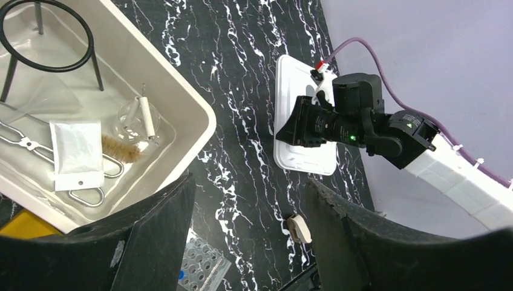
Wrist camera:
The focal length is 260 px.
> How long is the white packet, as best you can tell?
Somewhere around 0.096 m.
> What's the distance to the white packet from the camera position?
About 0.355 m.
